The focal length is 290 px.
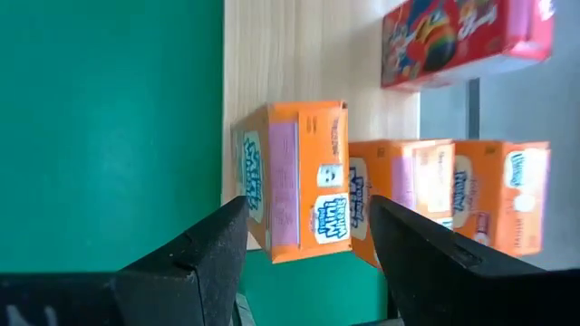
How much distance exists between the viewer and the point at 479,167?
0.185 meters

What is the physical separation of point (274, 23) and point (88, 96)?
0.552ft

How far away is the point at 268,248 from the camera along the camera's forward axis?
0.438 feet

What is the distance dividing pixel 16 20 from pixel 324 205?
0.281 metres

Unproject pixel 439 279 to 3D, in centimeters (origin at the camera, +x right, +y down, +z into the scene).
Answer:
(3.4, 2.7, 6.7)

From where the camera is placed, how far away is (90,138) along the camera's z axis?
24.9cm

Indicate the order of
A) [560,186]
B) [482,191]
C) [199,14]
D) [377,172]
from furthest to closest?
[560,186]
[199,14]
[482,191]
[377,172]

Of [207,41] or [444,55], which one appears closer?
[444,55]

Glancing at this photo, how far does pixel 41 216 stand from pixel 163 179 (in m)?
0.098

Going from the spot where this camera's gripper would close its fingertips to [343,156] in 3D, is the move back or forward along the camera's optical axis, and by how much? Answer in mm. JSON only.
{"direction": "forward", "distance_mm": 28}

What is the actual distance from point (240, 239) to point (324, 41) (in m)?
0.225

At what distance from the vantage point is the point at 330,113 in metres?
0.131

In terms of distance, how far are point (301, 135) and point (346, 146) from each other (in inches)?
0.92

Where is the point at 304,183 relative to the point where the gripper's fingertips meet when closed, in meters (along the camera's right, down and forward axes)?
(-0.003, -0.009, 0.022)

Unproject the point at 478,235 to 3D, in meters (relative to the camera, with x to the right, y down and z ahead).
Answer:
(0.118, 0.046, 0.183)

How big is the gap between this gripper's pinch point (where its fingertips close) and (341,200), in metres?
0.031

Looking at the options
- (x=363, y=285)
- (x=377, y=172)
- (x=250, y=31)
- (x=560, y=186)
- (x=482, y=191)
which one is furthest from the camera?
(x=560, y=186)

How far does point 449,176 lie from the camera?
15.7cm

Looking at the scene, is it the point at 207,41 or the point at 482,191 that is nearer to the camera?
the point at 482,191

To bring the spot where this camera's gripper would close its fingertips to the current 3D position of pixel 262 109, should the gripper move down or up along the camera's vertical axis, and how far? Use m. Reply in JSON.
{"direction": "up", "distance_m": 0.042}

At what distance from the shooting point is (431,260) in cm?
6.9

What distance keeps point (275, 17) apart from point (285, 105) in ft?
0.527

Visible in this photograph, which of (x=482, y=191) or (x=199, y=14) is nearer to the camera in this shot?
(x=482, y=191)

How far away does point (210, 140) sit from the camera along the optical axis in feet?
0.916

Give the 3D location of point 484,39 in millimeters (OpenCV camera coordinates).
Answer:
(124, -78, 186)

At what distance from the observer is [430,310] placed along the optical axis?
7.1 cm

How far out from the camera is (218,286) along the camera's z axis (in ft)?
0.238
